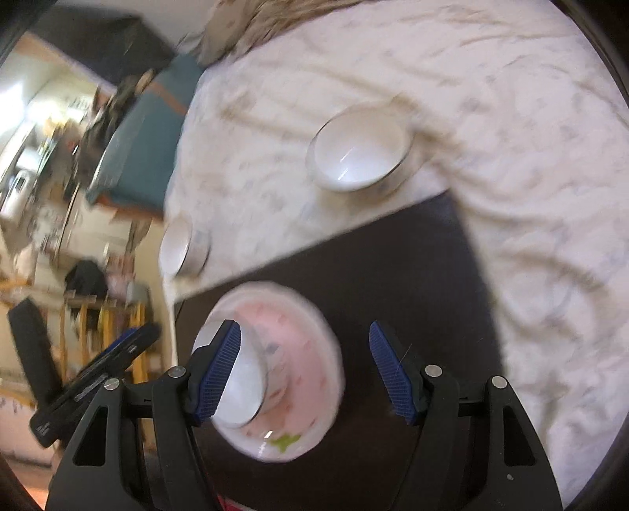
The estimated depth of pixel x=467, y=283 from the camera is 7.0 in.
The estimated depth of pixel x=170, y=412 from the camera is 2.1 in.
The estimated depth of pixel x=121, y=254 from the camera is 74.1 in.
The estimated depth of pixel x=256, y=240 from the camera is 13.0 in.
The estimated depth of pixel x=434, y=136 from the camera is 8.3 in.
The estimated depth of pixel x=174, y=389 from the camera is 2.5 in.
